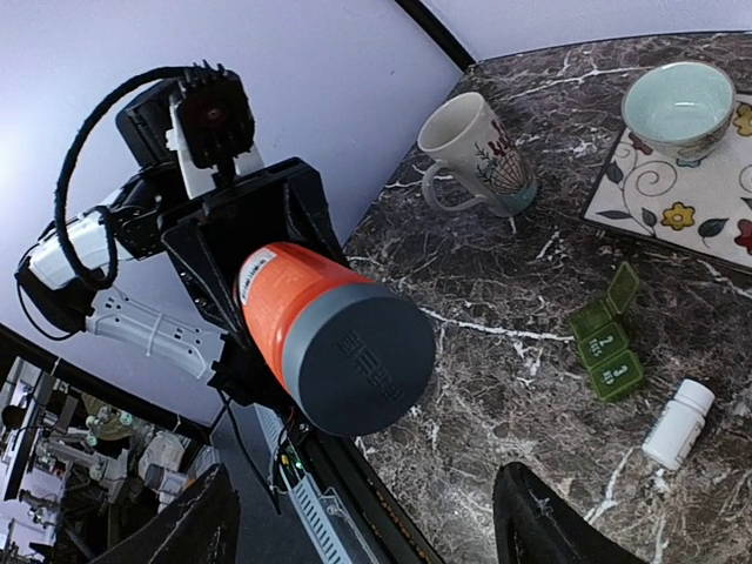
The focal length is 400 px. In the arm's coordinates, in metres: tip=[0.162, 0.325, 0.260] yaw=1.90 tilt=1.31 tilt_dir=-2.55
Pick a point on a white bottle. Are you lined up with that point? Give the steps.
White bottle: at (675, 434)
Where the gripper would land if it went straight down: (602, 523)
Offset right in the image ≈ 0.072 m
Offset up in the image ≈ 0.039 m
Image right, in the arm's axes = (cos(yaw), sin(yaw)) = (cos(1.90), sin(1.90)) = (-0.323, 0.946)
Image up, in the arm's axes = (-sin(yaw), cos(yaw)) = (-0.946, -0.323)
Move = offset right * image right + offset up * image up = 0.072 * (-0.323, 0.946) + 0.039 * (-0.946, -0.323) = (-0.060, 0.056) m
New position = tip + move = (0.162, 0.325) + (-0.060, 0.056) = (0.102, 0.381) m
Distance to move = sqrt((-0.060)^2 + 0.056^2) = 0.082 m
Lined up (within 0.02 m)? 0.082 >= 0.02, so no
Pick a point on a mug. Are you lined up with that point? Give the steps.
Mug: at (468, 143)
Where the gripper would land if it went straight down: (602, 523)
Offset right in the image ≈ 0.021 m (measured in the arm's xy plane; from this camera angle, the point appears left of the landing spot)
Offset up in the image ≈ 0.345 m
Image right, in the arm's axes = (cos(yaw), sin(yaw)) = (cos(1.90), sin(1.90)) = (-0.323, 0.946)
Image up, in the arm's axes = (-sin(yaw), cos(yaw)) = (-0.946, -0.323)
Move = offset right * image right + offset up * image up = 0.021 * (-0.323, 0.946) + 0.345 * (-0.946, -0.323) = (-0.333, -0.092) m
New position = tip + move = (0.162, 0.325) + (-0.333, -0.092) = (-0.171, 0.233) m
Distance to move = sqrt((-0.333)^2 + (-0.092)^2) = 0.345 m
Lined up (within 0.02 m)? 0.345 >= 0.02, so no
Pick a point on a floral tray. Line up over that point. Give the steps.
Floral tray: at (690, 206)
Where the gripper would land if it went straight down: (602, 523)
Offset right in the image ≈ 0.178 m
Offset up in the image ≈ 0.218 m
Image right, in the arm's axes = (cos(yaw), sin(yaw)) = (cos(1.90), sin(1.90)) = (-0.323, 0.946)
Image up, in the arm's axes = (-sin(yaw), cos(yaw)) = (-0.946, -0.323)
Move = offset right * image right + offset up * image up = 0.178 * (-0.323, 0.946) + 0.218 * (-0.946, -0.323) = (-0.264, 0.098) m
New position = tip + move = (0.162, 0.325) + (-0.264, 0.098) = (-0.102, 0.423) m
Distance to move = sqrt((-0.264)^2 + 0.098^2) = 0.282 m
Lined up before moving (within 0.02 m)? 0.282 >= 0.02, so no
